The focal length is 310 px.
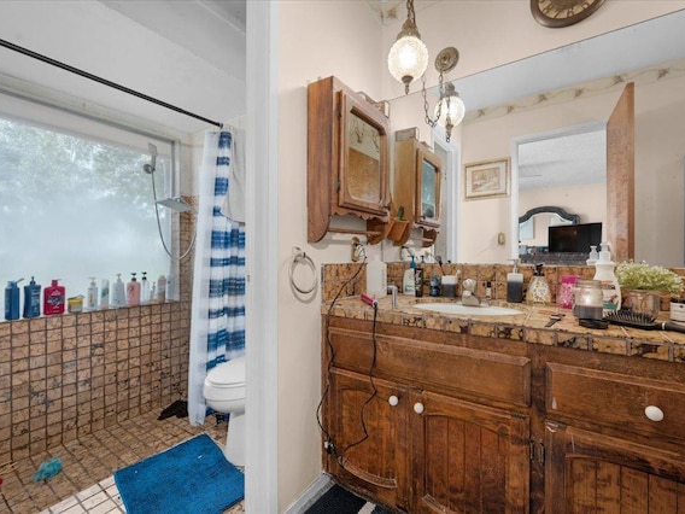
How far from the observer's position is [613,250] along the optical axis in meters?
1.24

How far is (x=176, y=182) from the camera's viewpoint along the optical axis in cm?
276

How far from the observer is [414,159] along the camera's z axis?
5.72 ft

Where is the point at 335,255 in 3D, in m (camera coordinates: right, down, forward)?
(-0.03, -0.01, 1.52)

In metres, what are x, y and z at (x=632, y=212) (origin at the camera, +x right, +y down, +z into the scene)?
(1.20, -0.18, 1.20)

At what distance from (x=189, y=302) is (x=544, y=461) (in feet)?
8.63

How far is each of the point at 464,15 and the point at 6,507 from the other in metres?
3.23

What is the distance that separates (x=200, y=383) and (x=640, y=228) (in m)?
2.56

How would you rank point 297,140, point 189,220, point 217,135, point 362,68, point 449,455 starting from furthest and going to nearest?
point 189,220 → point 217,135 → point 362,68 → point 297,140 → point 449,455

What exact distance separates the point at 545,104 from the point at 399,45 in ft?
2.42

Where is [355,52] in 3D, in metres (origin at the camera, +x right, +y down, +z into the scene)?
(0.07, -1.11, 1.66)

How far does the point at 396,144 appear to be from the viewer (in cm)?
181

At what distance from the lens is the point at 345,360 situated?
133 cm

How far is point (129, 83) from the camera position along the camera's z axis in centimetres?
219

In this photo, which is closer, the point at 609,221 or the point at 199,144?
the point at 609,221

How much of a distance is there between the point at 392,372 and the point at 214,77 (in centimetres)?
216

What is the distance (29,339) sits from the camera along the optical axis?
1883mm

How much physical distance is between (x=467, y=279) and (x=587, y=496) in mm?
915

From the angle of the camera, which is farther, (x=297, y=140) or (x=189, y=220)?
(x=189, y=220)

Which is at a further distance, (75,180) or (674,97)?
(75,180)

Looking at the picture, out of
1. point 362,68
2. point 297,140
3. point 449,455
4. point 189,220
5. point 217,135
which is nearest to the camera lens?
point 449,455

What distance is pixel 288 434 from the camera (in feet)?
4.27

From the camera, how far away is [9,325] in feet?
5.97
